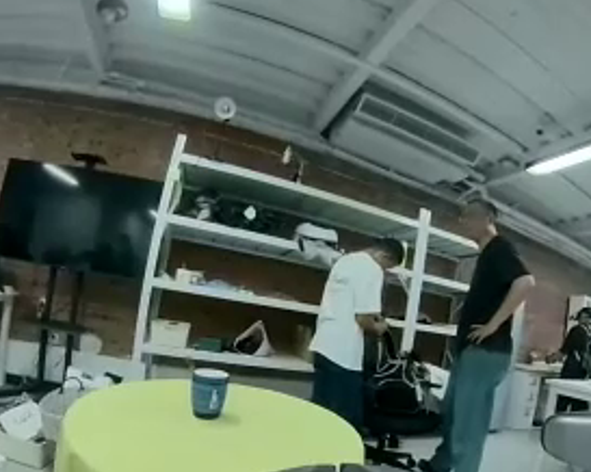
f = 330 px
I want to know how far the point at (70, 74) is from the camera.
about 289.1 centimeters
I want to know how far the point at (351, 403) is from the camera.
about 165.7 centimeters
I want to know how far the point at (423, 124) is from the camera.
about 291.6 centimeters
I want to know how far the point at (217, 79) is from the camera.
about 328.9 centimeters
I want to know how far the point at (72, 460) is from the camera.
about 40.1 centimeters
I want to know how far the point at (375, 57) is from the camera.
about 236.3 centimeters
